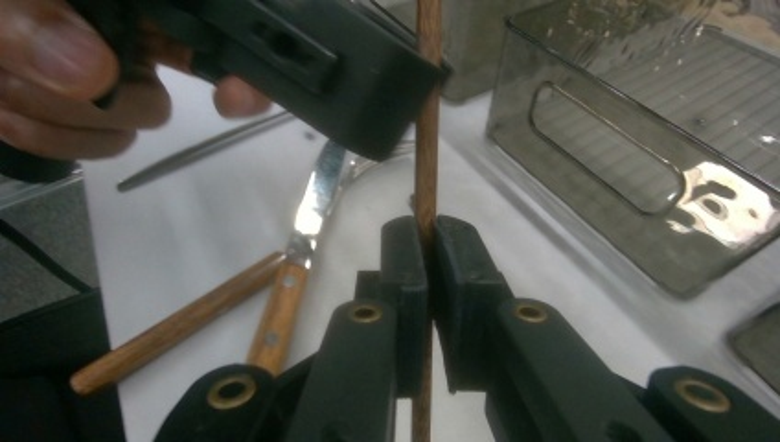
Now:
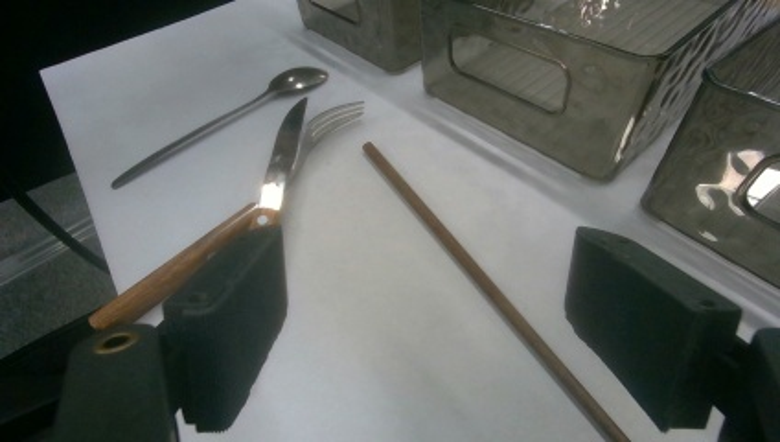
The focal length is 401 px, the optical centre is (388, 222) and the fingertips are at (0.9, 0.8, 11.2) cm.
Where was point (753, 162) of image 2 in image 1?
out of view
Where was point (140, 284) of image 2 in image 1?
[138, 341]
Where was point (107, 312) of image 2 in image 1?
[94, 373]
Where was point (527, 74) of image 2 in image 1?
[623, 159]
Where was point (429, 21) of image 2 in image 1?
[514, 66]
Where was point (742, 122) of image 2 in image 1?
out of view
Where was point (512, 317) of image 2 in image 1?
out of view
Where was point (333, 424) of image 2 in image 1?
out of view
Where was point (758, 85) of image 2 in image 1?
out of view
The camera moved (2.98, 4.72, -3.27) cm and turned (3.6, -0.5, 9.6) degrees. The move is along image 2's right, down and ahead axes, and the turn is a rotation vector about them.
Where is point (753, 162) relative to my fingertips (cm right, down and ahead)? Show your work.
In image 1: out of view, so can't triangulate
Depth ≈ 15.3 cm
Right of the camera ≈ 14.1 cm
Down from the camera ≈ -2.3 cm
Offset = (right, down, depth) − fingertips = (14.1, -2.3, 15.3) − (0.9, 0.8, 11.2) = (13.2, -3.1, 4.1) cm
Between the fingers? no
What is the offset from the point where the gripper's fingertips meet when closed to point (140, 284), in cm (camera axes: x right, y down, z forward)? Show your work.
In image 1: (138, 341)
Lens distortion: small
With the camera's turn undone = (138, 341) rotated by (-3.6, 0.5, -9.6) degrees = (163, 409)
Disparity in y = 409 − 284 = 125 px
Pixels from centre = 409 − 222 = 187 px
Depth = (focal length × move down − pixels from centre × move ahead) / disparity = (401 × 4.72 − 187 × (-3.27)) / 125 = (1892.72 − (-611.49)) / 125 = 2504.21 / 125 = 20.0 cm
Right of the camera = (x − centre x) × depth / focal length = (140 − 388) × 20.0 / 401 = -12.4 cm
Down from the camera = (y − centre y) × depth / focal length = (284 − 222) × 20.0 / 401 = 3.1 cm
Offset = (right, down, depth) − fingertips = (-12.4, 3.1, 20.0) − (0.9, 0.8, 11.2) = (-13.3, 2.3, 8.8) cm
Between the fingers? no
